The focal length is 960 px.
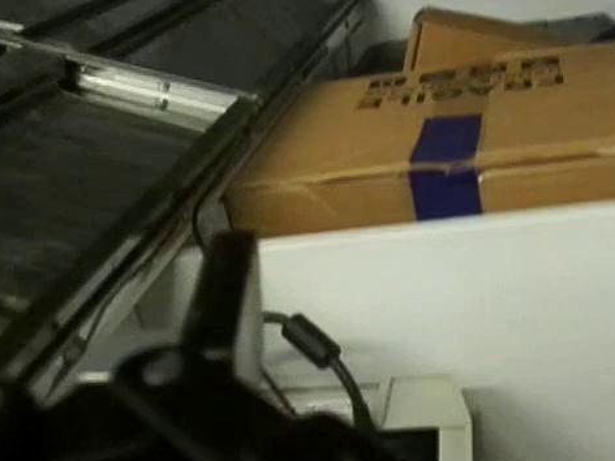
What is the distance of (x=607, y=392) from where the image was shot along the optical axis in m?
0.614

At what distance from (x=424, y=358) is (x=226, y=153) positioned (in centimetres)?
20.4

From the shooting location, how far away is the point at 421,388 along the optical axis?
61.6 centimetres

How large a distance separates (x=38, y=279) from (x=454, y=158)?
0.315m

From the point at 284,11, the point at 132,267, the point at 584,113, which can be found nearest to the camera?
the point at 132,267

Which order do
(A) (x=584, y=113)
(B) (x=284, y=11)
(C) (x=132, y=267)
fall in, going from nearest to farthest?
1. (C) (x=132, y=267)
2. (A) (x=584, y=113)
3. (B) (x=284, y=11)

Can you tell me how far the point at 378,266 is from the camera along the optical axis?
0.616 metres

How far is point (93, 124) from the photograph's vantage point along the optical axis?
2.336 ft

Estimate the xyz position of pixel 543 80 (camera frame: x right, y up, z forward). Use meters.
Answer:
(0.206, 0.131, 0.816)

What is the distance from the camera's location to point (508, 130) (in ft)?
2.356

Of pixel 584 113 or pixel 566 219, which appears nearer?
pixel 566 219

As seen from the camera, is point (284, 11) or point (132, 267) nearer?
point (132, 267)

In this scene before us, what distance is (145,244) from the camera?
0.566 m

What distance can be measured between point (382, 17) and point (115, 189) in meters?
0.700

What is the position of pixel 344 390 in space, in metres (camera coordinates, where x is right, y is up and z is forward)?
(0.025, -0.103, 0.620)

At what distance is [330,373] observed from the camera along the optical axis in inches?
24.68

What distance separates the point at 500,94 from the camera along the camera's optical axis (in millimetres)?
799

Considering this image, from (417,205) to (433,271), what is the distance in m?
0.095

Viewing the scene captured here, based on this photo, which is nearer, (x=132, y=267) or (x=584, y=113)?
(x=132, y=267)

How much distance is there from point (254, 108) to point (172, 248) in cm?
18.0

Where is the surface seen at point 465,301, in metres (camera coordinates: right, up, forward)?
(0.102, -0.046, 0.611)

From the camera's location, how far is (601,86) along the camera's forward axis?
2.545ft

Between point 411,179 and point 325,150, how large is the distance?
9.3 cm
